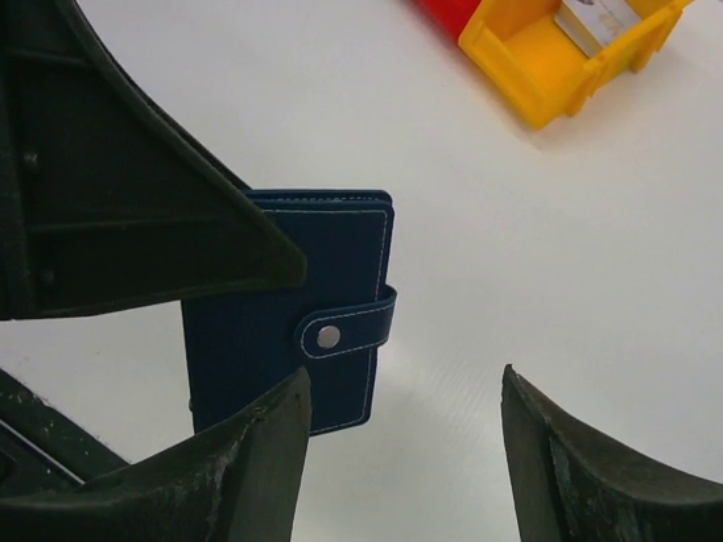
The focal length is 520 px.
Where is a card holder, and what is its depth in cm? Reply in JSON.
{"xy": [247, 339], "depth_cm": 19.0}
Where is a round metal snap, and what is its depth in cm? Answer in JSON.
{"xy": [330, 335], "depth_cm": 20.1}
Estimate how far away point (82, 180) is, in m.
0.13
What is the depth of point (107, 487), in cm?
7.6
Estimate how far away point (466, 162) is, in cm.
48.9
